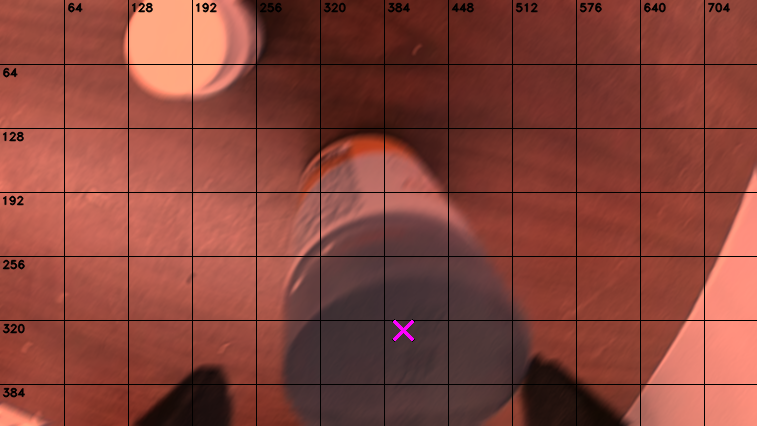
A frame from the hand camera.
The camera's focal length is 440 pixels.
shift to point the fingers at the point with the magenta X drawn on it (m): right by 0.004 and up by 0.031
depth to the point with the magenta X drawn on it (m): 0.071
